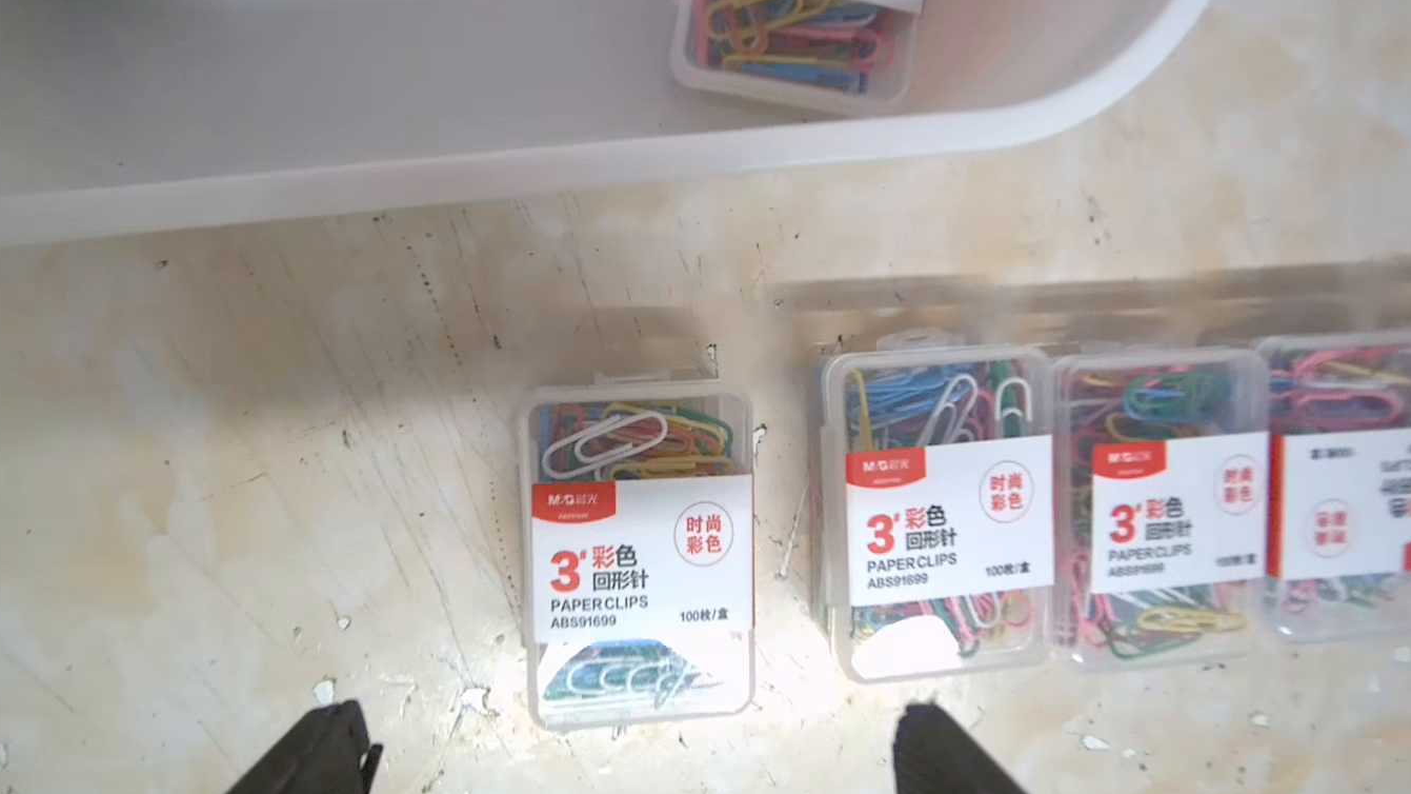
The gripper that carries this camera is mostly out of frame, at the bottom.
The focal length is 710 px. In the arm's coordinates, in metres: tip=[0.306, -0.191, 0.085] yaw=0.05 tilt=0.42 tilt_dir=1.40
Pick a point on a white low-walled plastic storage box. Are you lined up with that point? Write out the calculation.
White low-walled plastic storage box: at (428, 40)
Where the gripper would land: (589, 595)
Offset right in the image: about -0.033 m
Offset up in the image: about 0.112 m
Image right, in the arm's axes = (cos(yaw), sin(yaw)) = (cos(0.05), sin(0.05)) = (0.999, 0.050)
Image up, in the arm's axes = (-sin(yaw), cos(yaw)) = (-0.050, 0.999)
Move = offset right * image right + offset up * image up = -0.033 * (0.999, 0.050) + 0.112 * (-0.050, 0.999) = (-0.039, 0.110) m
Target = tip + move = (0.306, -0.191) + (-0.039, 0.110) = (0.267, -0.081) m
Distance to move = sqrt((-0.039)^2 + 0.110^2) = 0.117 m
Lined up (within 0.02 m)? 0.117 >= 0.02, so no
